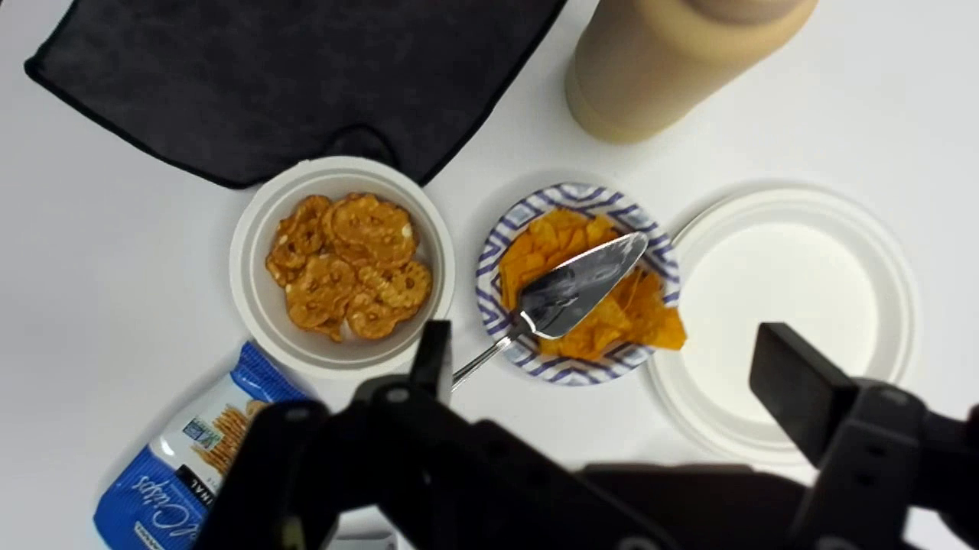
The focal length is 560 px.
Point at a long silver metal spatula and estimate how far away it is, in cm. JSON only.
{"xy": [562, 296], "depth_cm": 41.9}
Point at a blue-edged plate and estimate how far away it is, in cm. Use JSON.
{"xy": [596, 201], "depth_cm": 42.2}
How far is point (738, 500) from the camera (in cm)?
8.9
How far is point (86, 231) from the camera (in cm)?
44.0
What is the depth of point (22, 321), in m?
0.441
